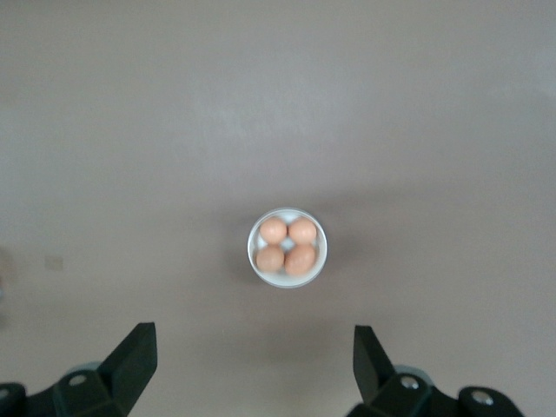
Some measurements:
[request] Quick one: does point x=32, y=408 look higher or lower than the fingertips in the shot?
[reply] In the shot, point x=32, y=408 appears lower than the fingertips.
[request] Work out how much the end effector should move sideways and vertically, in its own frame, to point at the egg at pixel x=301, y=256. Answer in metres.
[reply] It's 0.046 m to the right and 0.050 m down in the gripper's frame.
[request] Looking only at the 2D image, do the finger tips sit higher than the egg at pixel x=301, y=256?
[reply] No.
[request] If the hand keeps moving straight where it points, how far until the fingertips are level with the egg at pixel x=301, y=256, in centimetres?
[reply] 33.6 cm in the pointing direction.
